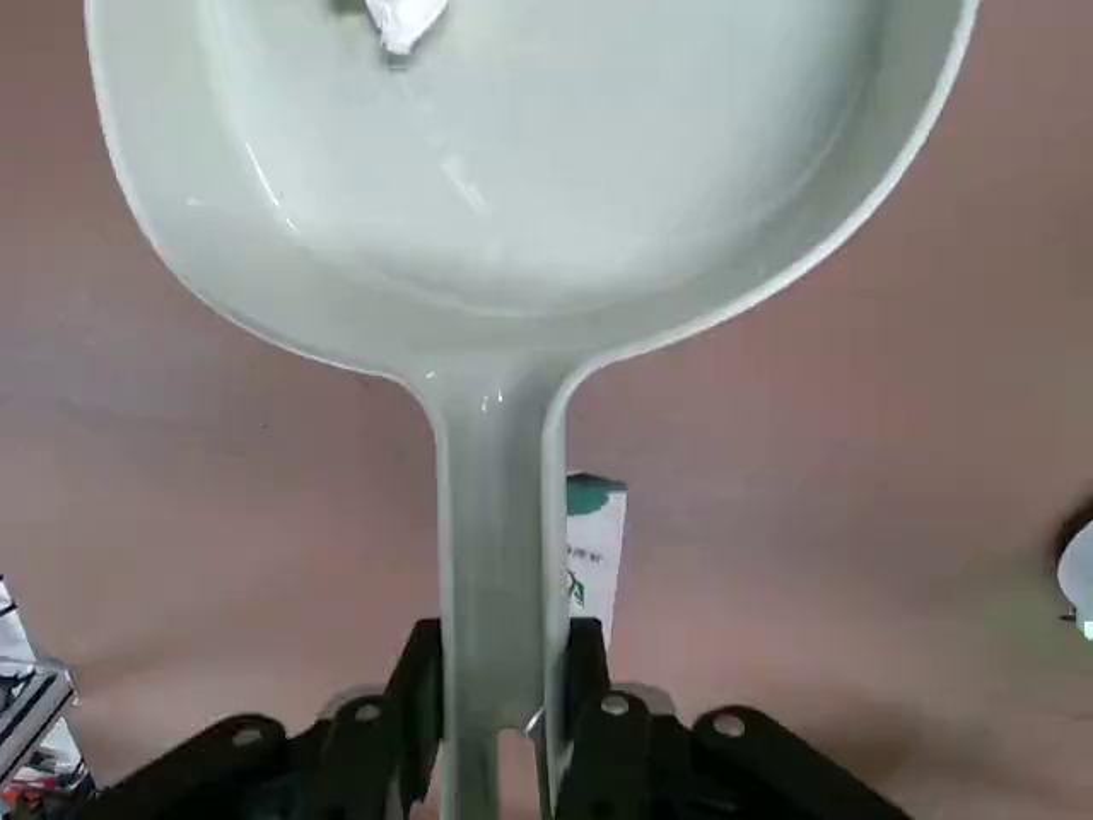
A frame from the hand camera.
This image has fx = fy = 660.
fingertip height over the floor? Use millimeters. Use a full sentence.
To bring its tips level with the floor, the hand must descend 304 mm.
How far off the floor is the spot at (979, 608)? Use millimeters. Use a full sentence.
Relative to the floor, the height of the spot at (979, 608) is 0 mm.
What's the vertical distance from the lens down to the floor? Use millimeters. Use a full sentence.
The lens's height over the floor is 400 mm.
